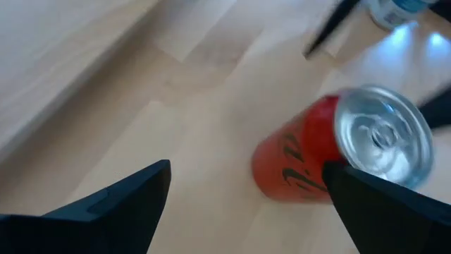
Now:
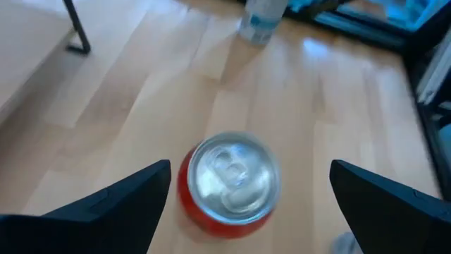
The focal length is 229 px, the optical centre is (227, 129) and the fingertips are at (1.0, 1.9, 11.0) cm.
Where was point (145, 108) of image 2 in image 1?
[253, 65]
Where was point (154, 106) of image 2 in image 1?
[263, 65]
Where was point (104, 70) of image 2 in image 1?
[217, 15]
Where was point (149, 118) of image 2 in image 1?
[255, 77]
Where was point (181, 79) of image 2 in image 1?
[295, 44]
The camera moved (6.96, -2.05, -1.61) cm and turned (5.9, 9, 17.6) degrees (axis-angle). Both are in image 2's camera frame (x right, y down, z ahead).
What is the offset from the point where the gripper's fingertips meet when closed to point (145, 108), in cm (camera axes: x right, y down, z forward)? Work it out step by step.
Same point in image 1: (253, 65)
Lens distortion: small
Without the rotation = (253, 65) rotated by (-5.9, -9, -17.6) degrees = (201, 90)
Shift in x = 201 − 145 = 56 px
Pixels from centre = 201 − 227 = -26 px
Depth = (focal length × move right − pixels from centre × move ahead) ÷ shift = (229 × 6.96 − (-26) × (-1.61)) ÷ 56 = (1593.84 − 41.86) ÷ 56 = 1551.98 ÷ 56 = 27.7 cm
Right of the camera = (x − centre x) × depth ÷ focal length = (145 − 227) × 27.7 ÷ 229 = -9.9 cm
Down from the camera = (y − centre y) × depth ÷ focal length = (108 − 129) × 27.7 ÷ 229 = -2.5 cm
From the fingertips = (right, down, depth) − fingertips = (-9.9, -2.5, 27.7) − (1.0, 1.9, 11.0) = (-10.9, -4.4, 16.7) cm
Would closing now pinch that exact spot? no
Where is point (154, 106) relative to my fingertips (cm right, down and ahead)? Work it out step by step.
Same point in image 1: (263, 65)
Lens distortion: small
Without the rotation = (263, 65) rotated by (-5.9, -9, -17.6) degrees = (210, 88)
Shift in x = 210 − 154 = 56 px
Pixels from centre = 210 − 227 = -17 px
Depth = (focal length × move right − pixels from centre × move ahead) ÷ shift = (229 × 6.96 − (-17) × (-1.61)) ÷ 56 = (1593.84 − 27.37) ÷ 56 = 1566.47 ÷ 56 = 28.0 cm
Right of the camera = (x − centre x) × depth ÷ focal length = (154 − 227) × 28.0 ÷ 229 = -8.9 cm
Down from the camera = (y − centre y) × depth ÷ focal length = (106 − 129) × 28.0 ÷ 229 = -2.8 cm
From the fingertips = (right, down, depth) − fingertips = (-8.9, -2.8, 28.0) − (1.0, 1.9, 11.0) = (-9.9, -4.7, 17.0) cm
Would closing now pinch that exact spot? no
